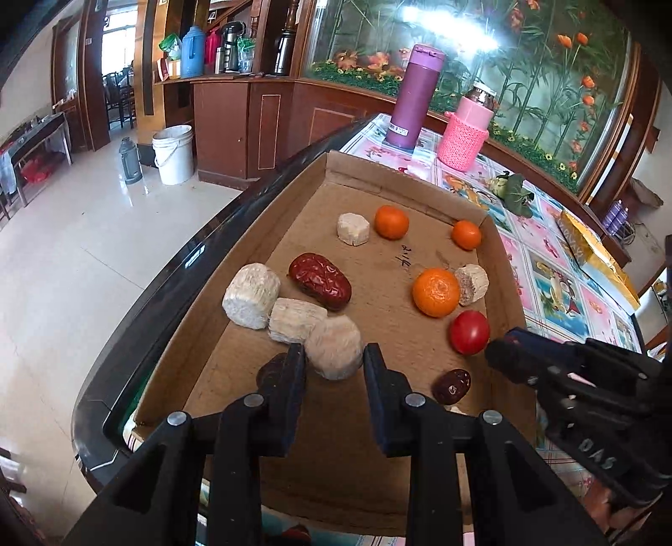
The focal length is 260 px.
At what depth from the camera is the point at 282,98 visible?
112.4cm

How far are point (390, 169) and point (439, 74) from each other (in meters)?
0.287

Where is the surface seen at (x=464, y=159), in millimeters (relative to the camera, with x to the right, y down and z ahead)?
(248, -236, 408)

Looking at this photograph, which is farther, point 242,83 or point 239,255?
point 242,83

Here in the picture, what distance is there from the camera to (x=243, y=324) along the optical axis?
0.478 feet

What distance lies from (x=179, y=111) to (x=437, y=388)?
2.174 m

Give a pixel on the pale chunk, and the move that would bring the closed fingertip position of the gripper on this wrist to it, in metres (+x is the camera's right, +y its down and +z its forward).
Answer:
(334,353), offset (0.000, -0.003, -0.017)

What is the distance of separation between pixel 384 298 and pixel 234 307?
0.346 feet

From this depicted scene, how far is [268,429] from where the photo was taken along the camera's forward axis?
69 millimetres

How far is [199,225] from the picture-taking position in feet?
4.137

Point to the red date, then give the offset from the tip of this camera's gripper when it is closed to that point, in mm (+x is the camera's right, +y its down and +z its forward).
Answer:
[320, 280], offset (-8, -36, 27)

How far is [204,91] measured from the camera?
1.027 metres

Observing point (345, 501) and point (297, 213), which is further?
point (297, 213)

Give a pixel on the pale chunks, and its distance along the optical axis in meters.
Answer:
[251,300], 0.130 meters

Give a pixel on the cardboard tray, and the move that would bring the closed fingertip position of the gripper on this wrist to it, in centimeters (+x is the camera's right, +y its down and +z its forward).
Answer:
[294, 454], offset (-2.1, 5.4, -1.9)

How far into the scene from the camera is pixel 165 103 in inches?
46.82

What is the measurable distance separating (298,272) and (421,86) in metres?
0.424

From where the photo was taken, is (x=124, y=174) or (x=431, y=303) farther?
(x=124, y=174)

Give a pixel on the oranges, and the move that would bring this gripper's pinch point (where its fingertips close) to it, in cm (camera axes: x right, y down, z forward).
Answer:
[436,292], offset (7.0, -2.8, 3.7)

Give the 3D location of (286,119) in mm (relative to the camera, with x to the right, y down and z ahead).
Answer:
(-275, -924, 1233)

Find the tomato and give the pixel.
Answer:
(469,332)

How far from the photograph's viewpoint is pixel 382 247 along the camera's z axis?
0.223m

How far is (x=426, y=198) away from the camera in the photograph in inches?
10.59
